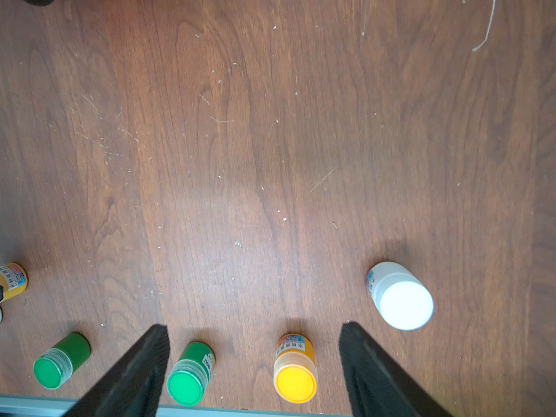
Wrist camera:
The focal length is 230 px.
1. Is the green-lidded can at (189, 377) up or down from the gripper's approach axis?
Down.
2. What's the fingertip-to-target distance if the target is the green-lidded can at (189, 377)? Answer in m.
Approximately 0.141 m.
